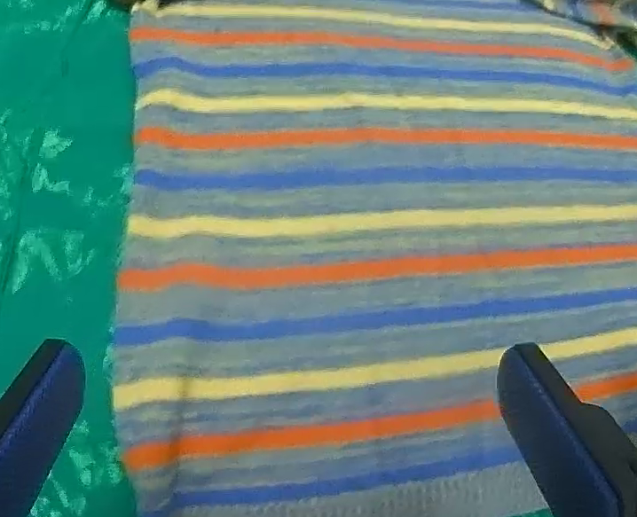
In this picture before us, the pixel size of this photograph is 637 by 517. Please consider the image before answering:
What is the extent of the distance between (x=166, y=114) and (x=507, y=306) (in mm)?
209

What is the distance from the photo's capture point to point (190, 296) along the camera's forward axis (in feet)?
0.801

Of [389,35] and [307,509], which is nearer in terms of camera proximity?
[307,509]

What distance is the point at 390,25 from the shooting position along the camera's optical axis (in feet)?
1.141

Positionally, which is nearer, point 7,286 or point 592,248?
point 7,286

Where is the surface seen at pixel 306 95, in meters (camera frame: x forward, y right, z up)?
(0.309, -0.007, 0.095)

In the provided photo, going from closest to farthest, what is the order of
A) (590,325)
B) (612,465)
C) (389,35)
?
(612,465)
(590,325)
(389,35)

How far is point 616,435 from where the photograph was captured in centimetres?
8.3

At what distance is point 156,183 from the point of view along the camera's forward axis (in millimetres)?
266

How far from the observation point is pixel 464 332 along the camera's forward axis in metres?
0.259

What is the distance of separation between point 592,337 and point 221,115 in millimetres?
238

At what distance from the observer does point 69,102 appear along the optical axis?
28.5cm

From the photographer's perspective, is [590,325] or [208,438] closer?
[208,438]

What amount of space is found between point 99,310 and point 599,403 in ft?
0.829

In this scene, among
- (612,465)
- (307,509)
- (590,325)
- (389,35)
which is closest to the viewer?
(612,465)

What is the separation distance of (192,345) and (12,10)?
0.275 meters

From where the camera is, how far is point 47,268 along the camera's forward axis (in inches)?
9.51

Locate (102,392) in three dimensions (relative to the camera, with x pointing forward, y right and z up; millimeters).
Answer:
(225, -94, -61)

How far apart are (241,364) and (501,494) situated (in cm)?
13.6

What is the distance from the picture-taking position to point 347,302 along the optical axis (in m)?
0.257

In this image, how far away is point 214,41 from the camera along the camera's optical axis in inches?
12.54

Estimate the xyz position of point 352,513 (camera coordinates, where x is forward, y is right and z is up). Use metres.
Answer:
(0.221, 0.016, -0.112)
